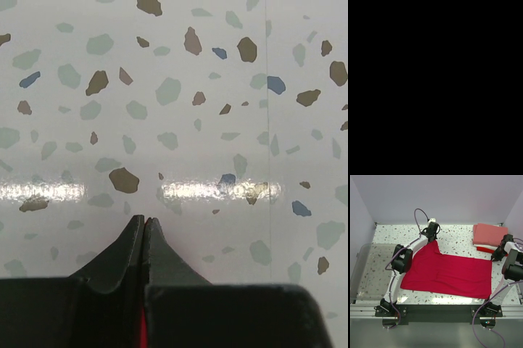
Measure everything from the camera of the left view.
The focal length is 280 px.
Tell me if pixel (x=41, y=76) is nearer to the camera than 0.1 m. no
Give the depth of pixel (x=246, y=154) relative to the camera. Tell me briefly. The camera is separated from pixel (x=246, y=154) by 0.202 m.
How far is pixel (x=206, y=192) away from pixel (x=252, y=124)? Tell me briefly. Going straight from pixel (x=206, y=192) to pixel (x=252, y=124) covers 0.059 m.
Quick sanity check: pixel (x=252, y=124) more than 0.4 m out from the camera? no
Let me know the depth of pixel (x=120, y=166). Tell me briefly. Relative to the camera, pixel (x=120, y=166) sits at a depth of 0.192 m.
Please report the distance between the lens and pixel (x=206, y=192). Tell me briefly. The estimated depth of pixel (x=206, y=192) from the camera is 0.198 m.
